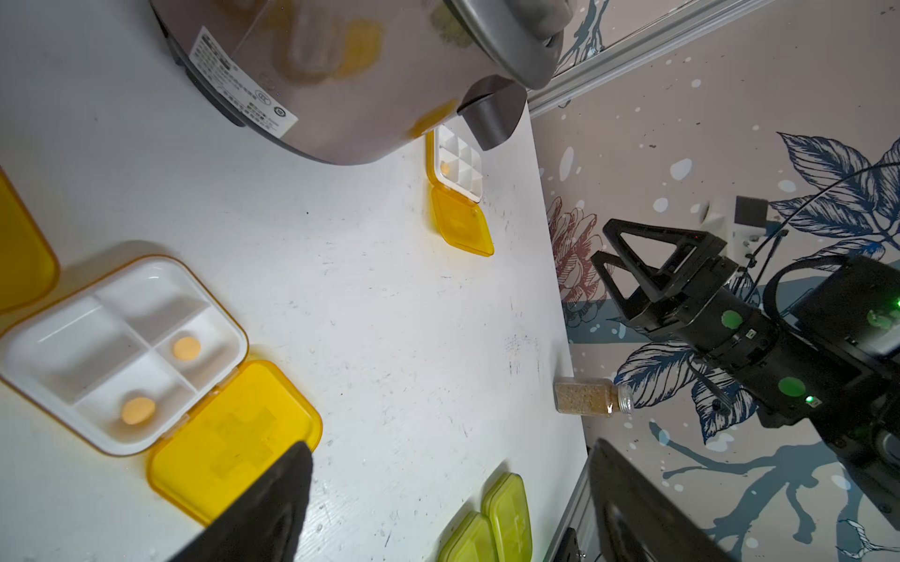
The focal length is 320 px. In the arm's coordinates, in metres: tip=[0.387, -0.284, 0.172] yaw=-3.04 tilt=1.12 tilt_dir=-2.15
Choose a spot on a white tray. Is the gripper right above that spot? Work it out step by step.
White tray: at (86, 356)
Going straight down, the gripper lands at: (241, 420)
Gap right in the image ≈ -0.068 m
Gap up in the image ≈ 0.030 m
Image right, in the arm's axes = (cos(yaw), sin(yaw)) = (cos(-3.04), sin(-3.04)) = (-0.995, -0.101)
Image up, in the arm's axes = (-sin(yaw), cos(yaw)) = (0.101, -0.995)
Move = gap right × image right + gap up × image up = -0.068 × (-0.995, -0.101) + 0.030 × (0.101, -0.995) = (0.071, -0.023) m
New position = tip + move = (0.387, -0.284) + (0.071, -0.023) = (0.458, -0.307) m
Distance to move = √(0.071² + (-0.023)²) = 0.075 m
Lined up (within 0.02 m)? 0.075 ≥ 0.02, so no
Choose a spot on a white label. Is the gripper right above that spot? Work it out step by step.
White label: at (217, 67)
Going straight down, the gripper lands at: (241, 420)
Gap right in the image ≈ -0.058 m
Gap up in the image ≈ 0.158 m
Image right, in the arm's axes = (cos(yaw), sin(yaw)) = (cos(-3.04), sin(-3.04)) = (-0.995, -0.101)
Image up, in the arm's axes = (-sin(yaw), cos(yaw)) = (0.101, -0.995)
Move = gap right × image right + gap up × image up = -0.058 × (-0.995, -0.101) + 0.158 × (0.101, -0.995) = (0.074, -0.151) m
New position = tip + move = (0.387, -0.284) + (0.074, -0.151) = (0.461, -0.435) m
Distance to move = √(0.074² + (-0.151)²) = 0.168 m
Lined up (within 0.02 m)? 0.168 ≥ 0.02, so no
